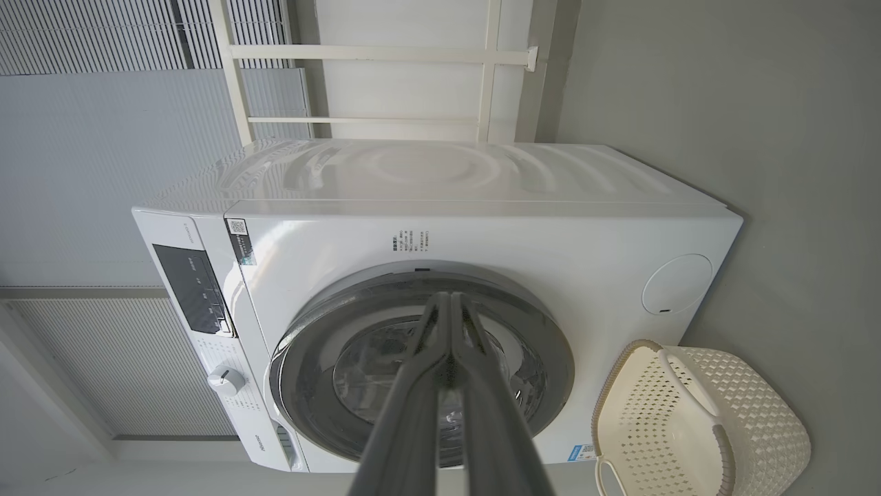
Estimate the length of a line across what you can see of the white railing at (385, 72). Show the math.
Physical size ≈ 77.3 cm
Edges: (224, 72), (494, 72)
Size in the image = 494 - 224 = 270 px
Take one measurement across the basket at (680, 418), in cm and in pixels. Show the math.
Physical size ≈ 28.7 cm
Edges: (593, 418), (796, 418)
Size in the image = 796 - 593 = 203 px
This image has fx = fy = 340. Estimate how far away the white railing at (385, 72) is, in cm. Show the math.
Distance from the camera = focal length * physical size / size in the image = 340 * 77.3 / 270 = 97.3 cm
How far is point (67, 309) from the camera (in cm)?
135.1
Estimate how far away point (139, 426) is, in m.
1.723
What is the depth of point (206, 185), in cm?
47.2
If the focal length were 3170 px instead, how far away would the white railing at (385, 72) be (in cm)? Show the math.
Distance from the camera = focal length * physical size / size in the image = 3170 * 77.3 / 270 = 907.6 cm
